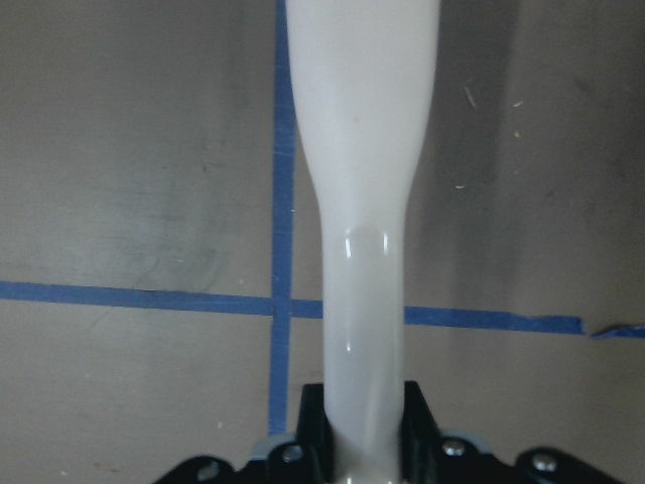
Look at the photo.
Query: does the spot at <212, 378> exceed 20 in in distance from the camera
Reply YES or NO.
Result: NO
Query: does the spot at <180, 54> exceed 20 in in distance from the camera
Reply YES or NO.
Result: NO
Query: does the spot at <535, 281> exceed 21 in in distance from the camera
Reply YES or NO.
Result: NO
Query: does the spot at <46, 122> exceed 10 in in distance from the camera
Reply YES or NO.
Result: NO
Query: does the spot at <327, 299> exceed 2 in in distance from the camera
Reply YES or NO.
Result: YES
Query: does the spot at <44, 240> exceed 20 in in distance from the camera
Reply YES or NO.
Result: NO
